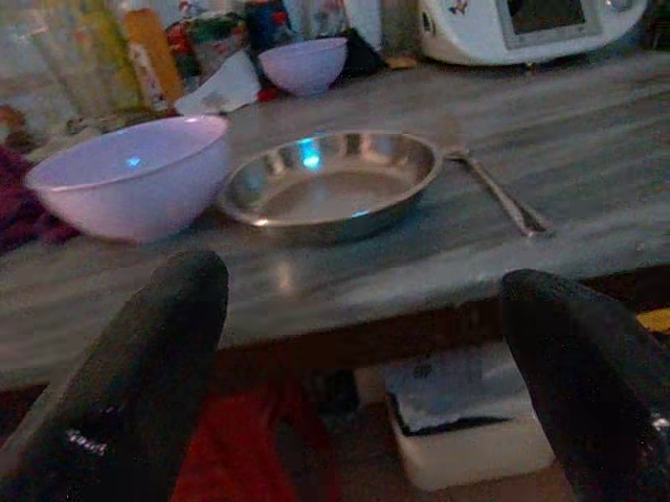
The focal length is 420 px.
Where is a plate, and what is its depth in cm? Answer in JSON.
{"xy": [330, 188], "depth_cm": 32.0}
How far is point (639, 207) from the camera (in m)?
0.239
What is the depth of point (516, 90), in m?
0.479
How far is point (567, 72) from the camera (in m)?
0.507
